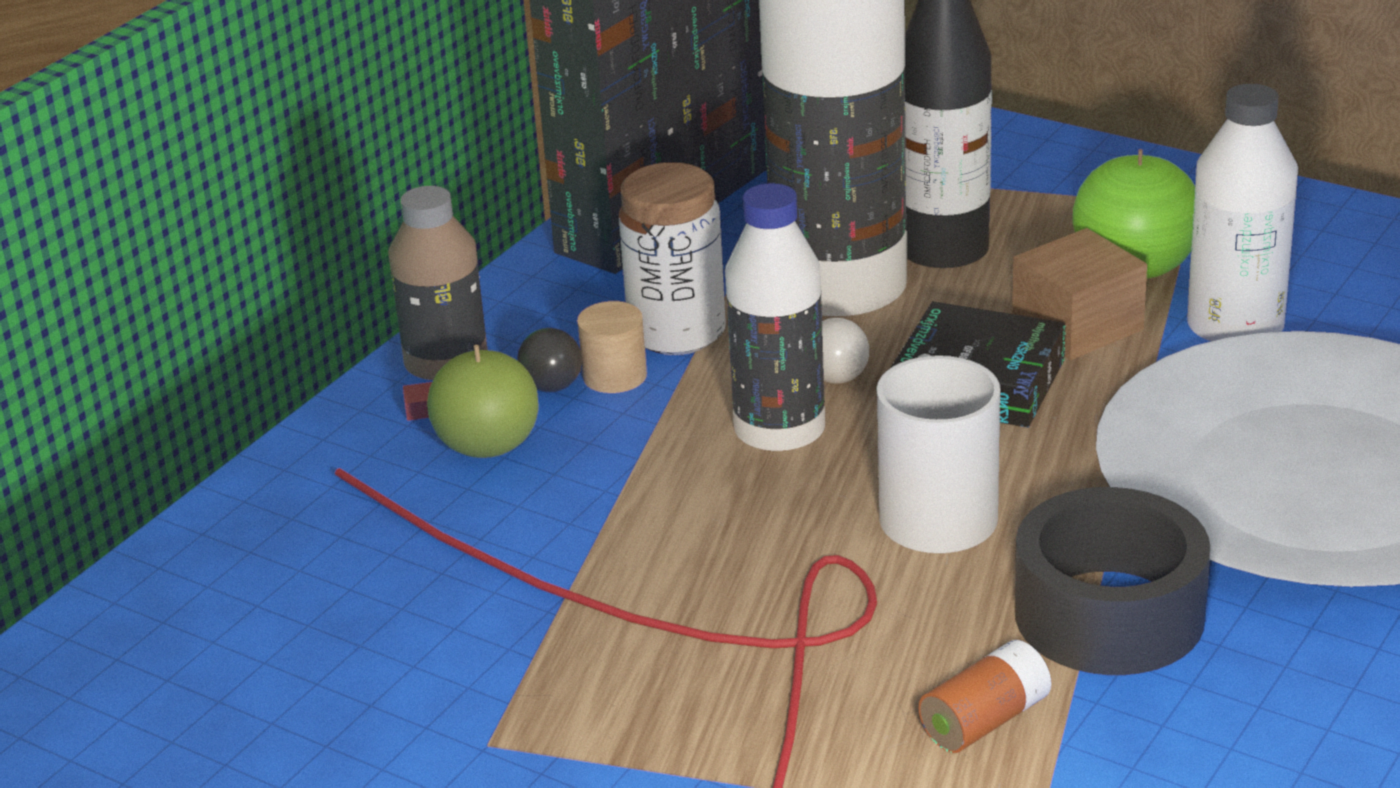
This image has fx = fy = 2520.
[INFO] measured distance the mug at <938, 457> to the bottle at <435, 284>: 0.35m
[INFO] the block at <1082, 290> ↔ the point at <1358, 503> distance: 0.22m
[INFO] depth reading for the block at <1082, 290>: 1.53m
[INFO] viewer distance to the point at <1358, 503>: 1.40m
